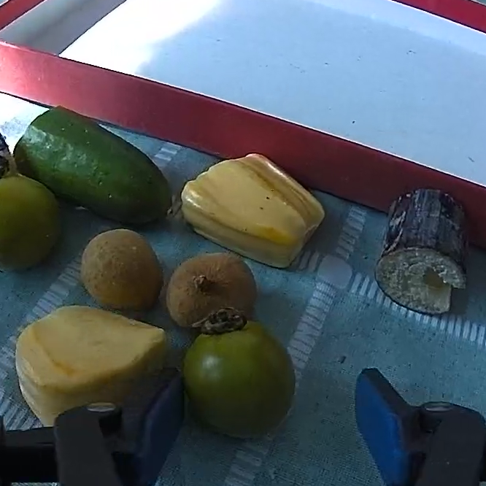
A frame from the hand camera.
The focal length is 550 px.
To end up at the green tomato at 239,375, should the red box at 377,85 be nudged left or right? Left.
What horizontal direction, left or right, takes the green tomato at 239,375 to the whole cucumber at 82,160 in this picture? Left.
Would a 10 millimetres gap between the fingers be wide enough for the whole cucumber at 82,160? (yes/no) No.
